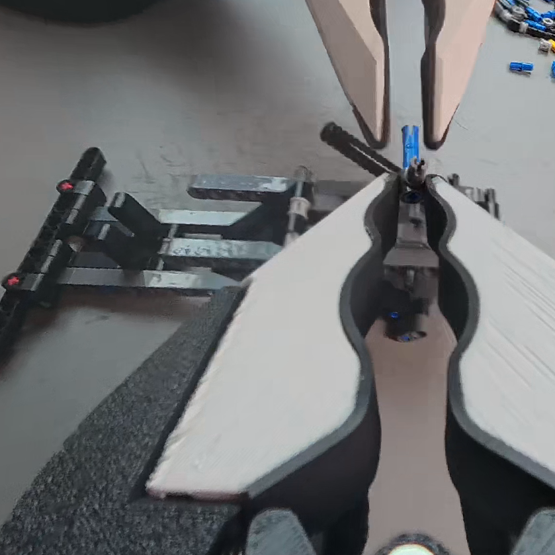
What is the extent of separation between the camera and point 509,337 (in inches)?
3.10

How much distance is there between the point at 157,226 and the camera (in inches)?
9.52

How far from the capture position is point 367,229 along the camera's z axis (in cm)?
11.0

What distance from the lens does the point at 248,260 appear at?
0.208m

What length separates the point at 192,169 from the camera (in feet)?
0.934

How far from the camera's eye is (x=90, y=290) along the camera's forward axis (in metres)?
0.248

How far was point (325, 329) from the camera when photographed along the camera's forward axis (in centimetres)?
8.8

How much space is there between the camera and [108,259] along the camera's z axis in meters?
0.252
